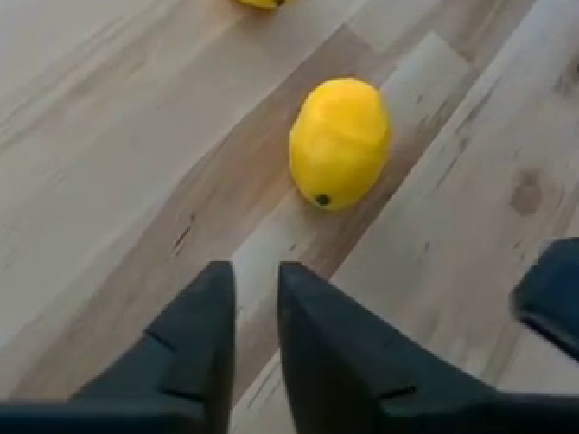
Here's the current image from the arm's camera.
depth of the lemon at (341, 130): 25.6cm
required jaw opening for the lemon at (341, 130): 4.5cm
